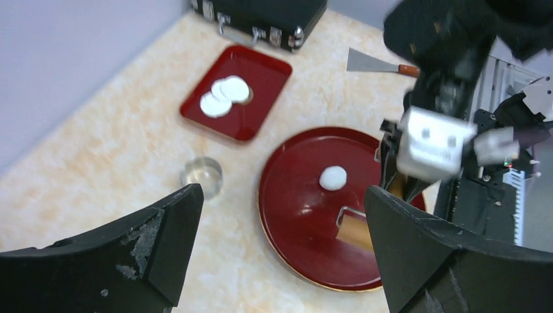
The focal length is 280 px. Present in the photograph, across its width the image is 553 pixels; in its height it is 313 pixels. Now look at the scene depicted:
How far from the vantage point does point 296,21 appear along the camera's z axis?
645mm

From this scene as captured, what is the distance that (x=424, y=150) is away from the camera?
214 millimetres

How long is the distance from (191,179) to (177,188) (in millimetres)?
28

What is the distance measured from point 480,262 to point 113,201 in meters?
0.530

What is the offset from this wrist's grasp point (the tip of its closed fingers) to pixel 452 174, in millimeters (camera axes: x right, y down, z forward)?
(131, -6, 64)

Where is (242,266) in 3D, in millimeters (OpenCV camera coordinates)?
(-62, 175, 447)

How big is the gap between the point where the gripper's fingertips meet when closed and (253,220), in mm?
350

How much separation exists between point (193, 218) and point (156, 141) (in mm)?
449

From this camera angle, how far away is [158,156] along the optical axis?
1.711 feet

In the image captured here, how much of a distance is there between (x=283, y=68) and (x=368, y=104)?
0.682 feet

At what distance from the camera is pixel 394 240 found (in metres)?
0.107

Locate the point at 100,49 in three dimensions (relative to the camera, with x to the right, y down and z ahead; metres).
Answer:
(-0.354, -0.211, 0.548)

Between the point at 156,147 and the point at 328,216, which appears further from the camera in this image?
the point at 156,147

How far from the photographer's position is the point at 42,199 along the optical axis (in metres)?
0.463

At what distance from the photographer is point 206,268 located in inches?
17.34

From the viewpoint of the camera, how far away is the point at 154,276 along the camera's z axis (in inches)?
3.76

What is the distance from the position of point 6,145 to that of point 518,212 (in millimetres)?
928

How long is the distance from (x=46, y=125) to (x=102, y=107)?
0.097m

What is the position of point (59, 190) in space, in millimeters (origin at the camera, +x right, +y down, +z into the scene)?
(-377, 58, 473)

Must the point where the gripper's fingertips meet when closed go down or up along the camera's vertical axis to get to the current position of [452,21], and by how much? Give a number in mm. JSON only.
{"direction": "up", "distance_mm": 126}

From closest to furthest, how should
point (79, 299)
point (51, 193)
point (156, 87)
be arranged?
point (79, 299) < point (51, 193) < point (156, 87)

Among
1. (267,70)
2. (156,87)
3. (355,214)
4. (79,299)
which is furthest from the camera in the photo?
(267,70)

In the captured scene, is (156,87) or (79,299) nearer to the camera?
(79,299)

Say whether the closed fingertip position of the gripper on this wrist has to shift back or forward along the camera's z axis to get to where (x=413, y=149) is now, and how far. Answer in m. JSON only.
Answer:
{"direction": "forward", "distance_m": 0.067}

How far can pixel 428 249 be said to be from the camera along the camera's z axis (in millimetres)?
82

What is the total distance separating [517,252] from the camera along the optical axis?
0.063 meters

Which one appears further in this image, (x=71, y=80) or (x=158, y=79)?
(x=158, y=79)
